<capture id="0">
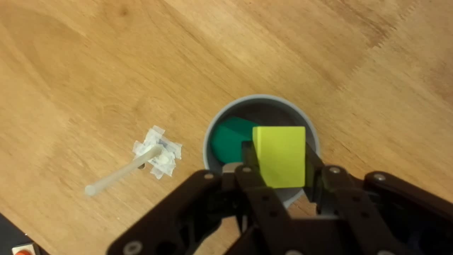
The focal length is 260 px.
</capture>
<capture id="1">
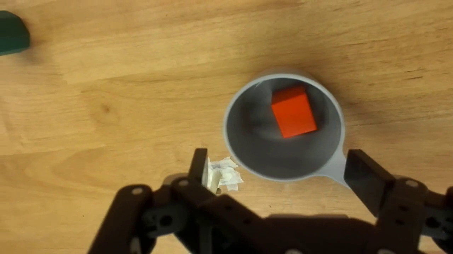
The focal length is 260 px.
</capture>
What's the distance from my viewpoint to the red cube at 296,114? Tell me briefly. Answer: Depth: 8.1in.
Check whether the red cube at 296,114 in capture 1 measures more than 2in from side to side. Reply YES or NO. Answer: NO.
